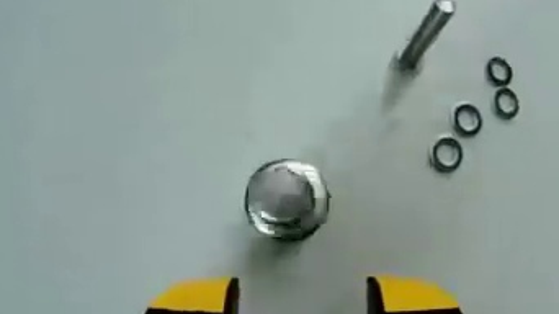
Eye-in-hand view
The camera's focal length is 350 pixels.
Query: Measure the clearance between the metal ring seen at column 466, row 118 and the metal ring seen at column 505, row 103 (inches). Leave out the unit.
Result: 0.5
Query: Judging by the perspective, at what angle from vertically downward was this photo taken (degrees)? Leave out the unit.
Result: 10
